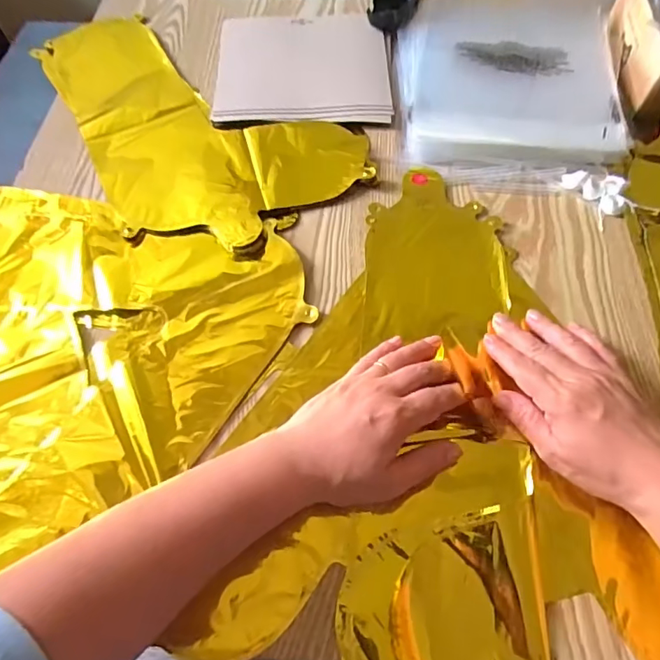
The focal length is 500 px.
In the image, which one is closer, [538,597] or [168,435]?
[538,597]

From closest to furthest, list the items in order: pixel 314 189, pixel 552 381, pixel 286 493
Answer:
pixel 286 493 < pixel 552 381 < pixel 314 189

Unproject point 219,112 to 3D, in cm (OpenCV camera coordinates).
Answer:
(-12.2, -24.2, 54.3)

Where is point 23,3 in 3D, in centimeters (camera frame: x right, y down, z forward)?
(-58.2, -62.0, 91.6)

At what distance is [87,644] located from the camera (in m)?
0.25

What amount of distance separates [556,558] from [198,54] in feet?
2.12

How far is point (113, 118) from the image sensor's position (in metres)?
0.55

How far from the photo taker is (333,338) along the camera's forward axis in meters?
0.41

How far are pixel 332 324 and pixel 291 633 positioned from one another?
0.723 ft

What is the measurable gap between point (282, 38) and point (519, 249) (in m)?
0.40

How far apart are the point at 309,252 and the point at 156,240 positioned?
0.15 meters

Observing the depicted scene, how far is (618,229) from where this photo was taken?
458mm

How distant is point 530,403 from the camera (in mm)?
357

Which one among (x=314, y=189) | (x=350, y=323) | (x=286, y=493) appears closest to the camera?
(x=286, y=493)

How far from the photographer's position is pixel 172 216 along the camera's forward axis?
1.553ft

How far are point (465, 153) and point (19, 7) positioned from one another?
94.0 centimetres

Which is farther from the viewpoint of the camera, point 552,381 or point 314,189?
point 314,189

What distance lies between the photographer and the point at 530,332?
39.4 centimetres

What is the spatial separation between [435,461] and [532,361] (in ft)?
0.35

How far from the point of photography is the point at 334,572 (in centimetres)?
33.1

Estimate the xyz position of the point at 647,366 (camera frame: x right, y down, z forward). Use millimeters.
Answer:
(247, 28, 392)

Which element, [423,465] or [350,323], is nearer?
[423,465]

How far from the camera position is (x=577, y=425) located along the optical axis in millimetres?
330
